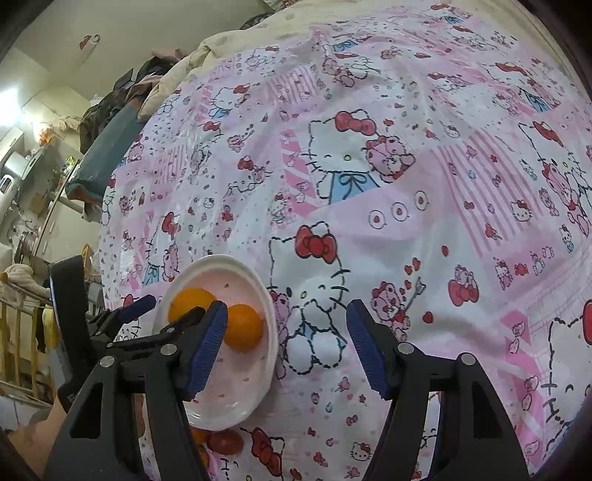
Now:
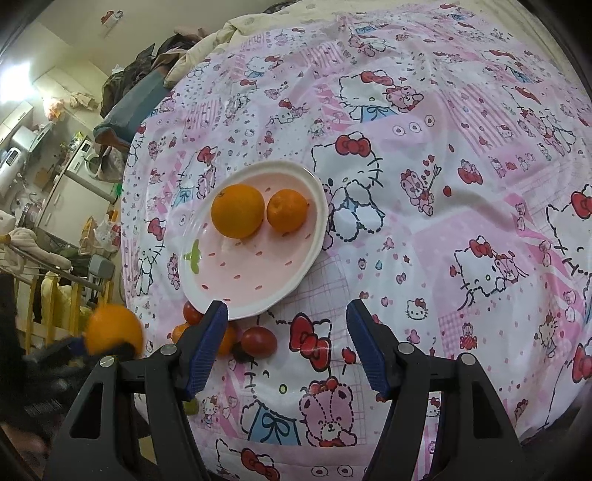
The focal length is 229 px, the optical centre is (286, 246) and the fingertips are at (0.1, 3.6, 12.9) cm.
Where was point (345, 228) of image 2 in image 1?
[299, 361]
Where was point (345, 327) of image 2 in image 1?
[293, 452]
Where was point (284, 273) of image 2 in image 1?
[242, 389]
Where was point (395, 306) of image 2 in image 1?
[341, 445]
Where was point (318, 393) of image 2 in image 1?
out of view
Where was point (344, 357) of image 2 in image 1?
[292, 474]
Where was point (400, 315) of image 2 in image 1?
[344, 453]
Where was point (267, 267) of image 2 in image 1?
[228, 378]
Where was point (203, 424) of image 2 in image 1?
out of view
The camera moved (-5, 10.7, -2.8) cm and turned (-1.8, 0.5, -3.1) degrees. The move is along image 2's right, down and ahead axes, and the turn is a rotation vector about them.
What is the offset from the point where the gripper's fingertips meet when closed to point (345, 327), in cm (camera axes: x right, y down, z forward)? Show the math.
In image 1: (293, 452)
Lens distortion: too large to triangulate
Depth ≈ 16.9 cm
Right of the camera ≈ 4.6 cm
Down from the camera ≈ 6.4 cm
From the fingertips = (right, down, depth) − fingertips = (4.6, 6.4, 16.9) − (0.1, 3.6, 12.9) = (4.5, 2.8, 4.0) cm
Is that point where the fingertips would close? no
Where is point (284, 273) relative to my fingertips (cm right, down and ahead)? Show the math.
In image 1: (242, 389)
Lens distortion: too large to triangulate
Depth ≈ 22.5 cm
Right of the camera = (x − centre x) × depth / focal length = (284 − 286) × 22.5 / 229 = -0.2 cm
Down from the camera = (y − centre y) × depth / focal length = (273 − 246) × 22.5 / 229 = 2.7 cm
From the fingertips = (right, down, depth) − fingertips = (-0.2, 2.7, 22.5) − (0.1, 3.6, 12.9) = (-0.3, -0.9, 9.6) cm
Is that point where the fingertips would close? no
